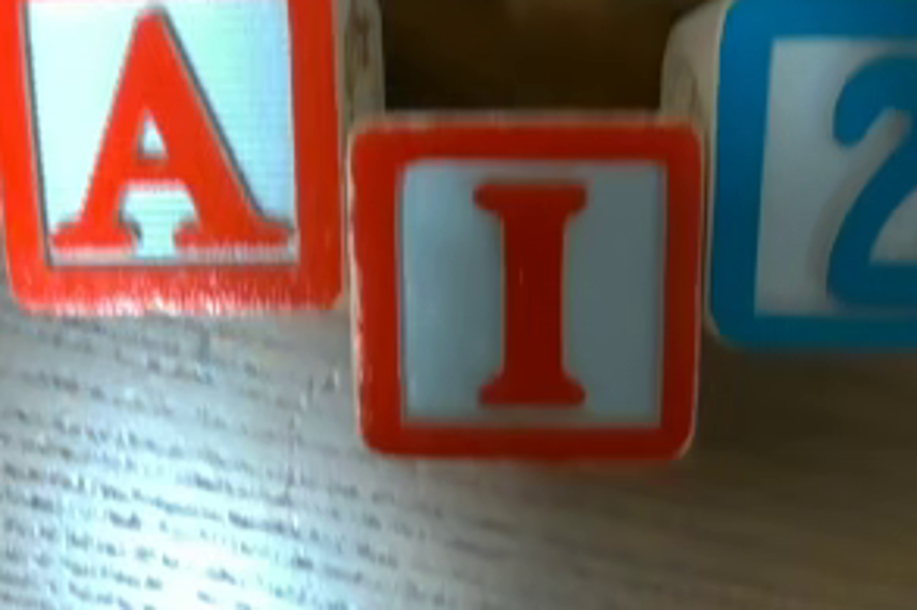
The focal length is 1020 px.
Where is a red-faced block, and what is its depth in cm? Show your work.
Position in the image: (527, 220)
Edge pixels: (355, 287), (699, 287)
Span in the image = 699 - 355 = 344 px
Actual span ≈ 3.0 cm
Depth = focal length * actual span / span in the image = 1020 * 3.0 / 344 = 8.9 cm
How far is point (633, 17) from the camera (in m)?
0.111
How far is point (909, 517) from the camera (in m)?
0.122
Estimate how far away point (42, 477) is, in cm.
12.4
